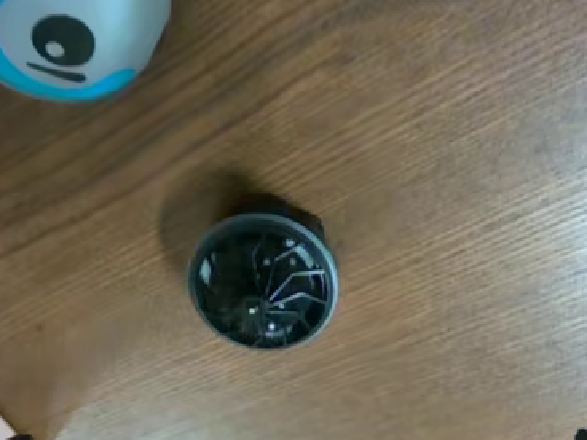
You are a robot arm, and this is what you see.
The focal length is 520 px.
Prompt: To nest the black round disc toy at (x=262, y=276) onto the blue toy at (x=61, y=42), which horizontal direction must the black round disc toy at (x=262, y=276) move as the camera sees it: right or left?
Response: left

Prompt: When the wrist drifts left in the image from above the black round disc toy at (x=262, y=276), is it going away from or toward the blue toy at (x=61, y=42)?
Response: toward

